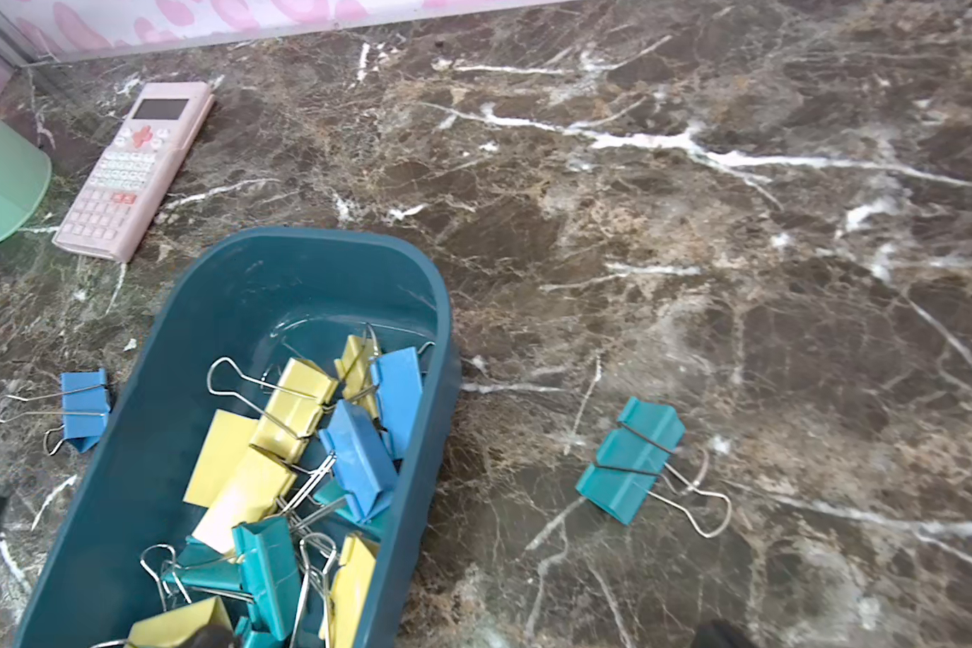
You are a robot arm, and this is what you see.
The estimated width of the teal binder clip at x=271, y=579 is 27 millimetres.
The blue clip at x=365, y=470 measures 27 millimetres across.
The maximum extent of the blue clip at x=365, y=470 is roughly 54 millimetres.
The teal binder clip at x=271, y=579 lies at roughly 226 millimetres from the camera.
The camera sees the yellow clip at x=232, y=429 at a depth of 273 millimetres.
